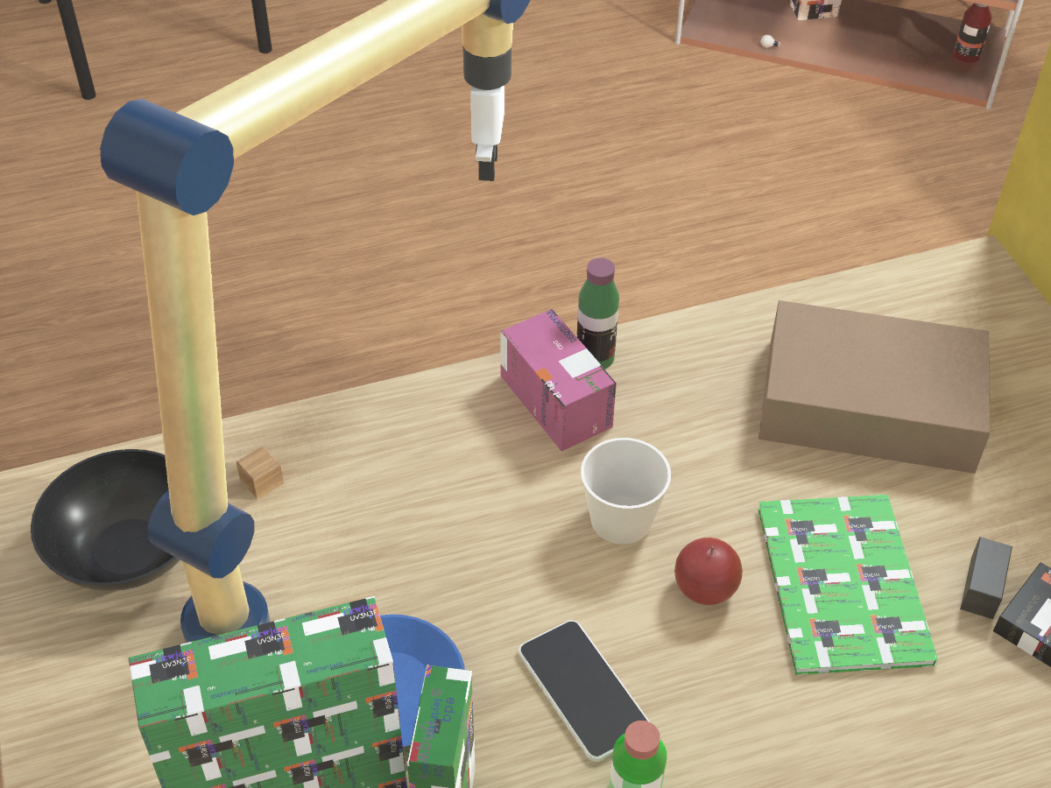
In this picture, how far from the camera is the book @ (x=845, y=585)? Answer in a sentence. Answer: It's 1.46 m away.
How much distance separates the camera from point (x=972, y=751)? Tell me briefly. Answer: 1.35 m or so.
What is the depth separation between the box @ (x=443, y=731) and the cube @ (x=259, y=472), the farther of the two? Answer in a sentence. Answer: My estimate is 0.36 m.
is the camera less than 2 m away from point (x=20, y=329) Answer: no
